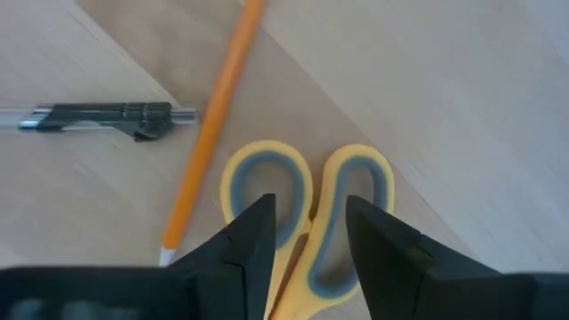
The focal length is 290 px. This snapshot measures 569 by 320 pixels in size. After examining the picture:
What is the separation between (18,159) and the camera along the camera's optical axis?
0.114 metres

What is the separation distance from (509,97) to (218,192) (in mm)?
139

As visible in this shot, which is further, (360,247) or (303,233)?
(303,233)

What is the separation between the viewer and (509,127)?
13.2cm

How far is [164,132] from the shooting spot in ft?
0.379

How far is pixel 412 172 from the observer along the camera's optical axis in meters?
0.130

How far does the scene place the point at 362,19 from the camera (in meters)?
0.123

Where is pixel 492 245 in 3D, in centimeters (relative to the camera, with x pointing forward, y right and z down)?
(13.7, 10.0, 4.1)

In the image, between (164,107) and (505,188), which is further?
(505,188)

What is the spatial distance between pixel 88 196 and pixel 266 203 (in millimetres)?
79

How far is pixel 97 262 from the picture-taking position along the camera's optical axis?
12.1 cm

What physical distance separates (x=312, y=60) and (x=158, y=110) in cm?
6.6

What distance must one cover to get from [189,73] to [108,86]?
0.109ft

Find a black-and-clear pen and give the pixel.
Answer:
(98, 117)

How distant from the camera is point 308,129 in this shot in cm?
12.5

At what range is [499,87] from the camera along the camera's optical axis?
13.0 centimetres

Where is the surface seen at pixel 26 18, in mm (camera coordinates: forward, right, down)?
(112, -100, -55)
